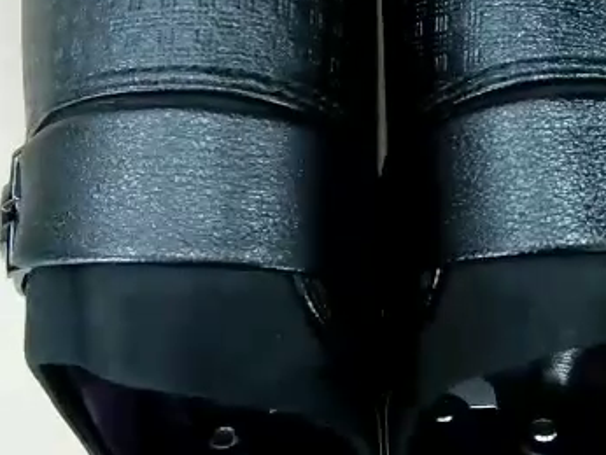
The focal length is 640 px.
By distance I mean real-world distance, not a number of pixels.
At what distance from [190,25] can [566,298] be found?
0.072 metres

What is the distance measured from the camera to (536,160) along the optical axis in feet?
0.303

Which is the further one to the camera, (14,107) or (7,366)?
(7,366)

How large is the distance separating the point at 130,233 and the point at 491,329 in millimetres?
57

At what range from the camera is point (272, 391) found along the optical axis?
94 mm

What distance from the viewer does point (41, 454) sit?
0.258m

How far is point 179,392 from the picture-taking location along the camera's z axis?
0.303 ft

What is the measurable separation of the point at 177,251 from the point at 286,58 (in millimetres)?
35

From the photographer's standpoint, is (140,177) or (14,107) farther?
(14,107)

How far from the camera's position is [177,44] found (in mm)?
97

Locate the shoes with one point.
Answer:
(373, 86)

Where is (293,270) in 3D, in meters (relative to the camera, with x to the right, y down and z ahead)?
(-0.002, 0.007, 0.097)

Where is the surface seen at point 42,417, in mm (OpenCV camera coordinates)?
(-110, 81, 245)

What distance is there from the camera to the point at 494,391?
0.096 meters

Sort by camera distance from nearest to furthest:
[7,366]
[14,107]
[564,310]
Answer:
[564,310] → [14,107] → [7,366]

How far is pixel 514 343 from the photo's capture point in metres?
0.092

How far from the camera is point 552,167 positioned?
9.1 centimetres
